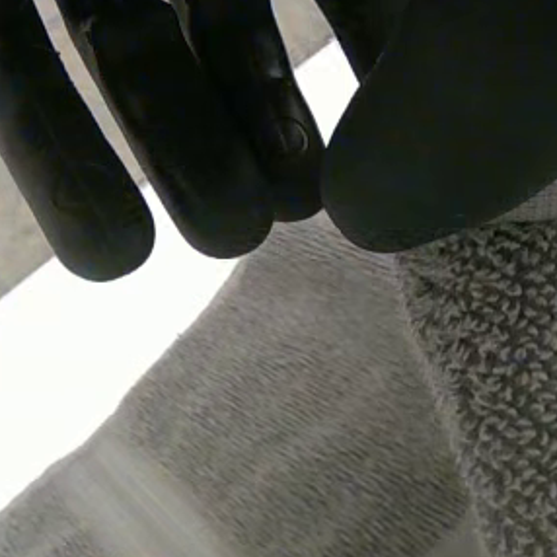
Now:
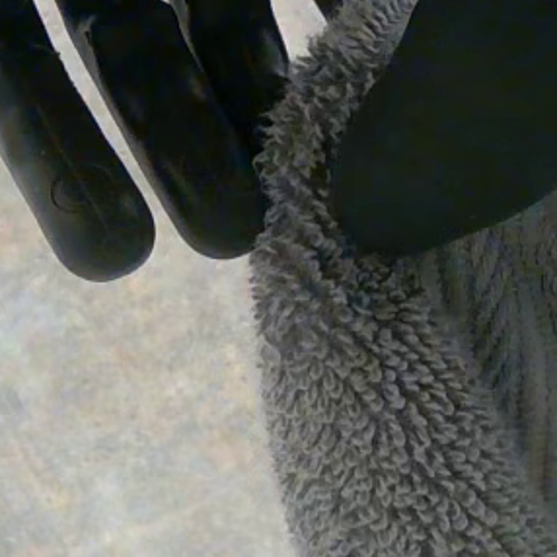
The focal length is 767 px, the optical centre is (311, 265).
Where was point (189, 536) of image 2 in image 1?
out of view
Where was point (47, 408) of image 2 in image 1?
out of view
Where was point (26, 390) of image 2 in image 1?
out of view
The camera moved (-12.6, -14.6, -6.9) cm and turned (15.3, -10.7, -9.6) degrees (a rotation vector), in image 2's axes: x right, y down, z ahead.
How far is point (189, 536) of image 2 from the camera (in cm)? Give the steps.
Match in image 1: out of view, so can't triangulate
Estimated depth ~ 69.3 cm
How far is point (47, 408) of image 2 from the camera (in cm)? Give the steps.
Match in image 1: out of view, so can't triangulate
Estimated depth ~ 66.0 cm
